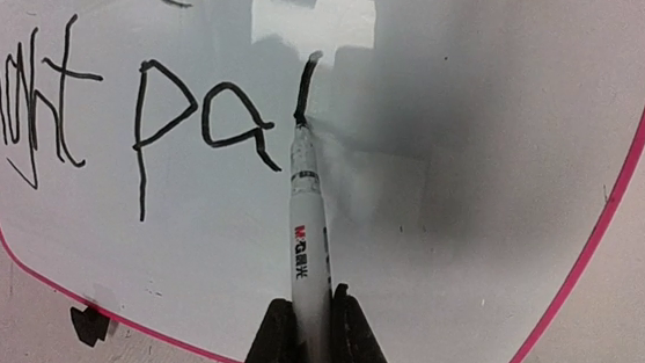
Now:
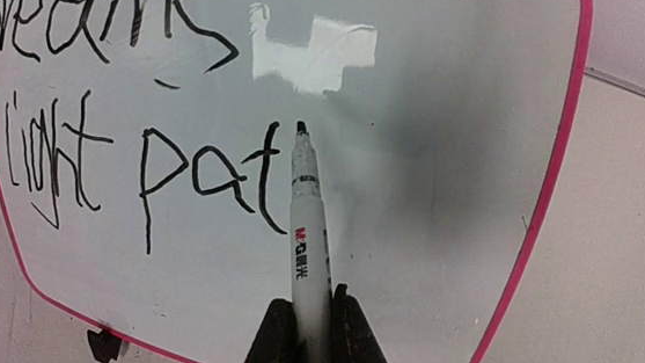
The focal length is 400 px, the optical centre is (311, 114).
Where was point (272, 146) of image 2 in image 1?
[312, 82]
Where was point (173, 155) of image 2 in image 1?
[177, 95]
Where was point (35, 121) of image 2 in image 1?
[11, 58]
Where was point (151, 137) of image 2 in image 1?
[150, 72]
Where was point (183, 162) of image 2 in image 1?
[191, 105]
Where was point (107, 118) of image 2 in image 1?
[96, 50]
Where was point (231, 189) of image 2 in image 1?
[251, 140]
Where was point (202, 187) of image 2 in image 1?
[213, 137]
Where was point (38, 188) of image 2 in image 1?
[14, 140]
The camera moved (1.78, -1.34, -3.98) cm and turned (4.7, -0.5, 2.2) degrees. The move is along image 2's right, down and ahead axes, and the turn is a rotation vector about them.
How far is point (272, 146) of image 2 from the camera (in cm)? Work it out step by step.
In image 1: (312, 82)
Lens distortion: small
Corrected for the turn = (312, 82) rotated by (-4.7, 0.5, -2.2) degrees = (315, 115)
Shift in x = 315 - 272 = 43 px
Pixels from centre = 315 - 311 = 4 px
Depth = (focal length * move right - pixels from centre * move ahead) / shift = (400 * 1.78 - 4 * (-3.98)) / 43 = (712 - (-15.92)) / 43 = 727.92 / 43 = 16.9 cm
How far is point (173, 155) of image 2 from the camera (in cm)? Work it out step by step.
In image 1: (177, 95)
Lens distortion: too large to triangulate
Depth ≈ 18.6 cm
